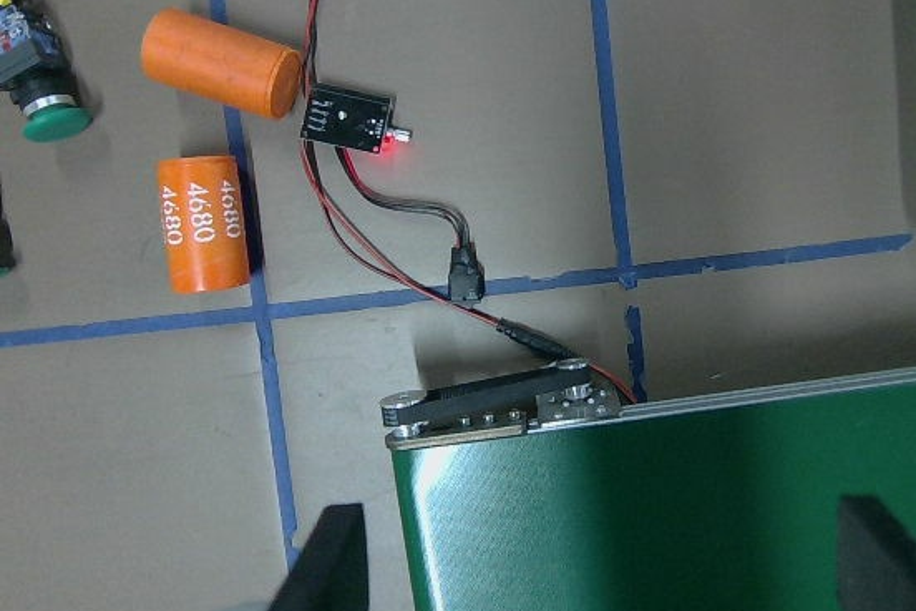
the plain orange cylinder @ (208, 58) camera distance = 44.2 centimetres.
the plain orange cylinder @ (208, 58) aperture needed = 4.2 centimetres.
